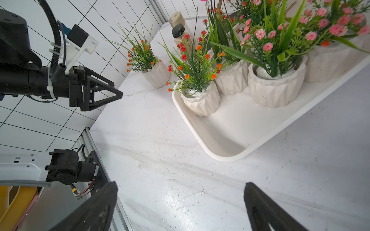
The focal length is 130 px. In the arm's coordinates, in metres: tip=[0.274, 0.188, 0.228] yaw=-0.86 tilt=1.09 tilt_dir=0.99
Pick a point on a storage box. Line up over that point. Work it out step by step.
Storage box: at (220, 158)
Going straight down, the gripper lands at: (230, 197)
Gap right in the image ≈ 0.004 m
Gap up in the image ≈ 0.054 m
Image right, in the arm's axes = (cos(yaw), sin(yaw)) = (cos(-0.86), sin(-0.86)) = (0.652, -0.758)
Image up, in the arm's axes = (-sin(yaw), cos(yaw)) = (0.758, 0.652)
Move = gap right × image right + gap up × image up = 0.004 × (0.652, -0.758) + 0.054 × (0.758, 0.652) = (0.044, 0.032) m
Target = tip + move = (0.274, 0.188) + (0.044, 0.032) = (0.318, 0.220) m
Length of the move = √(0.044² + 0.032²) = 0.054 m
Lined up before moving (within 0.02 m)? 0.054 ≥ 0.02, so no
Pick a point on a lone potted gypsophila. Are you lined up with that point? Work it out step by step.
Lone potted gypsophila: at (155, 71)
Going straight down, the gripper lands at: (230, 197)
Gap right in the image ≈ -0.180 m
Gap up in the image ≈ 0.358 m
Image right, in the arm's axes = (cos(yaw), sin(yaw)) = (cos(-0.86), sin(-0.86)) = (0.652, -0.758)
Image up, in the arm's axes = (-sin(yaw), cos(yaw)) = (0.758, 0.652)
Move = gap right × image right + gap up × image up = -0.180 × (0.652, -0.758) + 0.358 × (0.758, 0.652) = (0.154, 0.370) m
Target = tip + move = (0.274, 0.188) + (0.154, 0.370) = (0.428, 0.558) m
Length of the move = √(0.154² + 0.370²) = 0.401 m
Lined up (within 0.02 m)? 0.401 ≥ 0.02, so no
